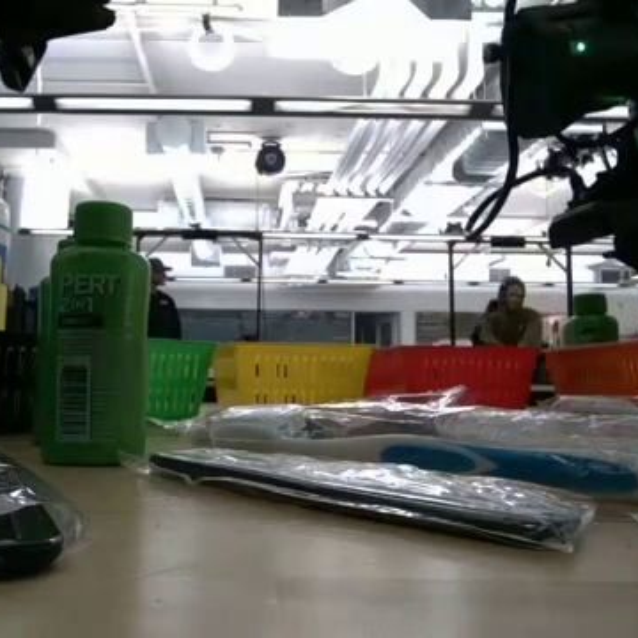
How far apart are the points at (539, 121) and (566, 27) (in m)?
0.052
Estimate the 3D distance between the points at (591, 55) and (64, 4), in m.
0.339
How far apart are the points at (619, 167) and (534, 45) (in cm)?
11.3
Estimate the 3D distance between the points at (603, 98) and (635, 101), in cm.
4.2
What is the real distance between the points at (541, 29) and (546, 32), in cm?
0.5
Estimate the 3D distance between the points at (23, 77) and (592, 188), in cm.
43.3
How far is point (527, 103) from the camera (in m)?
0.359
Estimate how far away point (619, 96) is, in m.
0.347
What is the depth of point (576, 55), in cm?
33.0
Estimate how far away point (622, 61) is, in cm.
33.4
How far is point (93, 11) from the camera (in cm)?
40.2
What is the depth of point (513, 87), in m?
0.369
